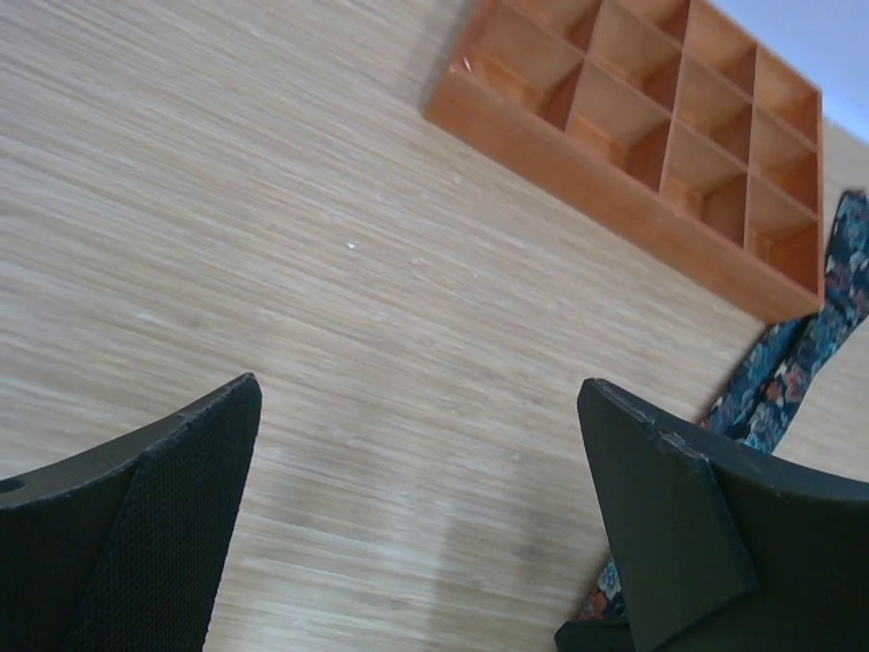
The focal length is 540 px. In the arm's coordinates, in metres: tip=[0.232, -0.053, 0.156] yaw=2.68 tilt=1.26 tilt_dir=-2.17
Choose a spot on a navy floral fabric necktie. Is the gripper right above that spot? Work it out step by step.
Navy floral fabric necktie: pixel (755, 408)
Going straight down, the gripper lands at: (317, 455)
Offset right in the picture ≈ 0.332 m
Offset up in the picture ≈ 0.049 m
Picture right, in the arm's axes = (cos(yaw), sin(yaw)) = (cos(2.68), sin(2.68)) = (-0.895, 0.445)
Picture up, in the arm's axes = (-sin(yaw), cos(yaw)) = (-0.445, -0.895)
Move = offset right × picture right + offset up × picture up = 0.332 × (-0.895, 0.445) + 0.049 × (-0.445, -0.895) = (-0.319, 0.104) m
New position = tip + move = (0.232, -0.053) + (-0.319, 0.104) = (-0.087, 0.051) m
Length of the move = √((-0.319)² + 0.104²) = 0.336 m
Lined up (within 0.02 m)? 0.336 ≥ 0.02, so no
